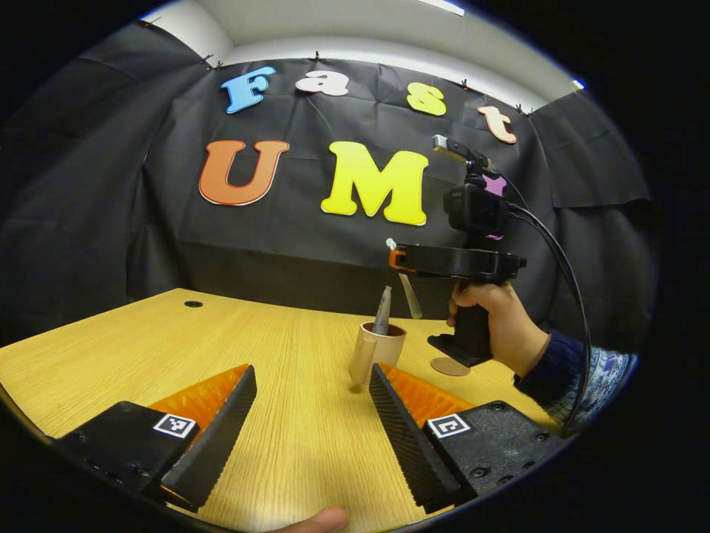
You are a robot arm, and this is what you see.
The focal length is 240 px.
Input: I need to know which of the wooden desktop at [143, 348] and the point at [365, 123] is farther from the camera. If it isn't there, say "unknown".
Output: the point at [365, 123]
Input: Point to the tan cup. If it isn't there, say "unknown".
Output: [380, 349]
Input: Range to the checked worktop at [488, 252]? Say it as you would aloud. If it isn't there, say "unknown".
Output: unknown
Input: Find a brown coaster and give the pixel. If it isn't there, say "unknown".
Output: [447, 366]
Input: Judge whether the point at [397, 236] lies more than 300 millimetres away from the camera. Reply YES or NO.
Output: YES
